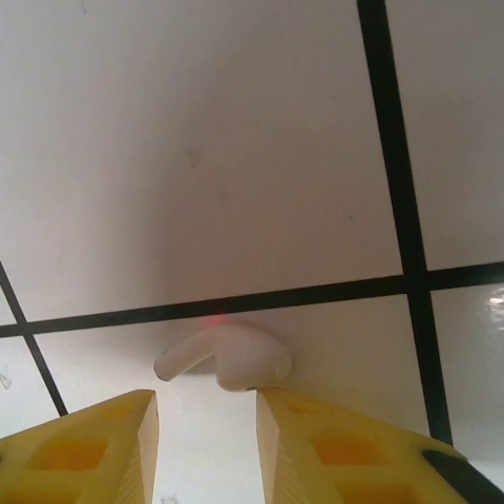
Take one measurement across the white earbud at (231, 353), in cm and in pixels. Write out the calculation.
True size ~ 2.8 cm
Endpoints: (174, 345), (292, 363)
Size in pixels = sqrt((292 - 174)**2 + (363 - 345)**2) = 119 px
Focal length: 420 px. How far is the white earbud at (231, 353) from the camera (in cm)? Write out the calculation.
Distance = focal length * true size / size in pixels = 420 * 2.8 / 119 = 9.9 cm
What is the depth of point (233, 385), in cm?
9.5
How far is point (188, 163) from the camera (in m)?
0.083
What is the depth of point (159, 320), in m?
0.099
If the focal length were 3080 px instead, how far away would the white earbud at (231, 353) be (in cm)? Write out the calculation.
Distance = focal length * true size / size in pixels = 3080 * 2.8 / 119 = 72.5 cm
